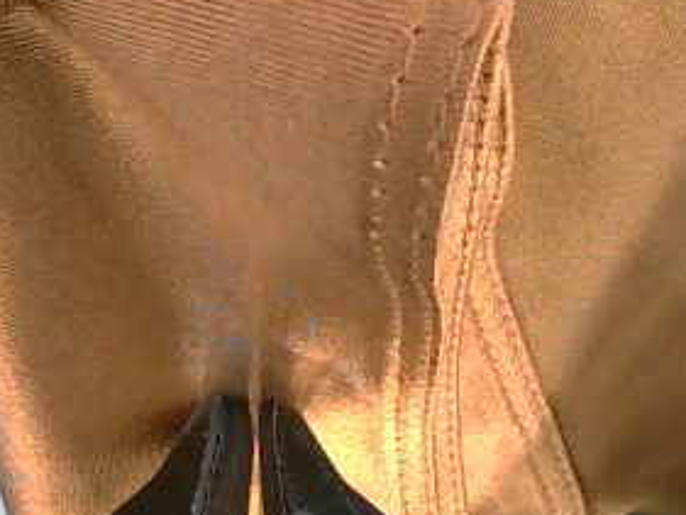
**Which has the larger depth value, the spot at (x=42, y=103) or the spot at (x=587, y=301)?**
spot at (x=587, y=301)

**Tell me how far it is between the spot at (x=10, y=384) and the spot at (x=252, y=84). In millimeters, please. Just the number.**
51

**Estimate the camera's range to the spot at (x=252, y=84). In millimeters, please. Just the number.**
119

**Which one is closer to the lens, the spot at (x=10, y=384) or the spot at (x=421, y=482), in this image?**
spot at (x=10, y=384)

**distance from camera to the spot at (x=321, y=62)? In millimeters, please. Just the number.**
119

